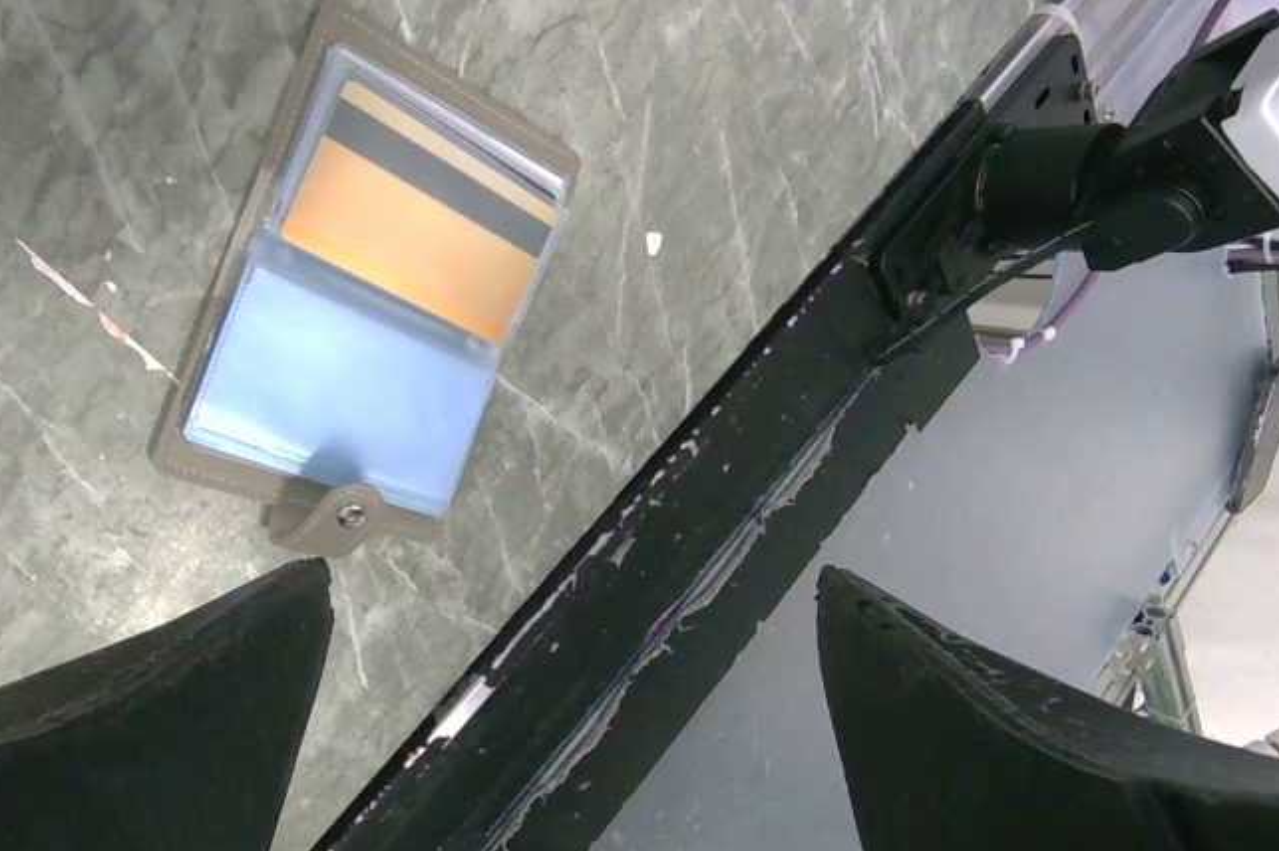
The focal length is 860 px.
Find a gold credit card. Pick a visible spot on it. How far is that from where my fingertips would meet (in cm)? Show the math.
Where the fingertips would meet: at (569, 581), depth ≈ 14.9 cm
Gold credit card: at (410, 215), depth ≈ 28.9 cm
Ahead = object depth - fingertip depth = 28.9 - 14.9 = 14.0 cm
Right of the fingertips ≈ -5.9 cm
Down from the fingertips ≈ -10.7 cm
Total distance = √(ahead² + right² + down²) = √(14.0² + (-5.9)² + (-10.7)²) = 18.6 cm
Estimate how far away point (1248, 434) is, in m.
0.790
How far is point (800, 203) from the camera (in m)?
0.404
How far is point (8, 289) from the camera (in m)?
0.240
